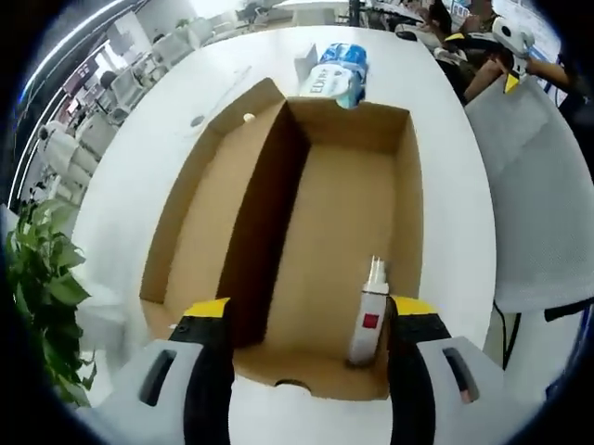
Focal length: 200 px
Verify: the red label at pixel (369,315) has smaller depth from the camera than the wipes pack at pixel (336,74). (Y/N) Y
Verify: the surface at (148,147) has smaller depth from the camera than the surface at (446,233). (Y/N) N
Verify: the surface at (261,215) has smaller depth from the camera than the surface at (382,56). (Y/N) Y
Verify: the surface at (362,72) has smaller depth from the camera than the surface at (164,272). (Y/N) N
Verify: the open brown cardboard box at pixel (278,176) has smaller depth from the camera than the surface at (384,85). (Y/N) Y
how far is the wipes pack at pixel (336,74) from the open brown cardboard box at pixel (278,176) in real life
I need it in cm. About 20.2 centimeters, straight-line.
